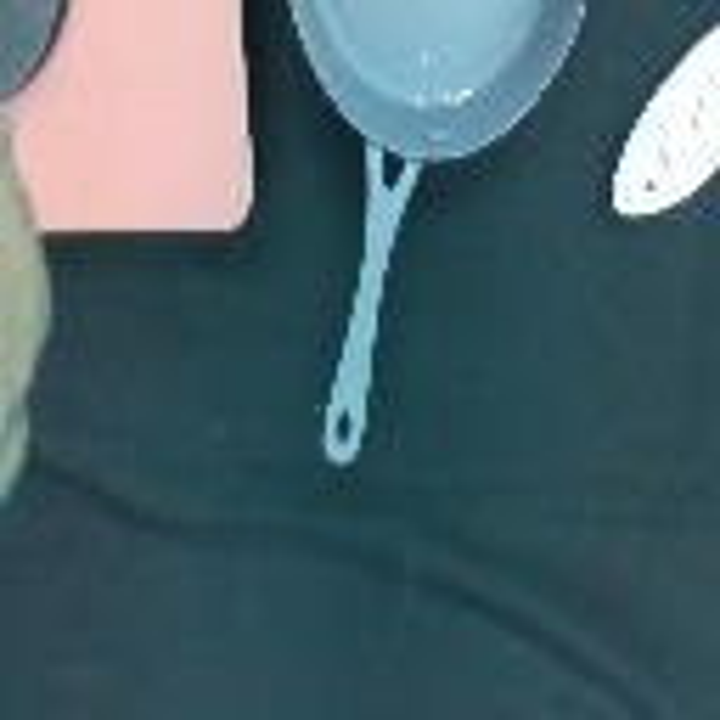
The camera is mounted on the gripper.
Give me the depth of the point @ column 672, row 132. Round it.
29 centimetres.
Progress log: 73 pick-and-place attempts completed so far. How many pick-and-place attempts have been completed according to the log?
73 attempts
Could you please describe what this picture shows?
The picture shows a blue-grey pan with a light blue handle on a dark cloth, with part of a pink board and a greenish object to the left and a white object to the right.
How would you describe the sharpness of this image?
The image is somewhat blurry and appears to be of low resolution.
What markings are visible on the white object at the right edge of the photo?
The white object bears several small dark spots.
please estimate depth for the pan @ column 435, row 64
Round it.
29 centimetres.
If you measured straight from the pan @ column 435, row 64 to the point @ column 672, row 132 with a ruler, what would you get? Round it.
10 centimetres.
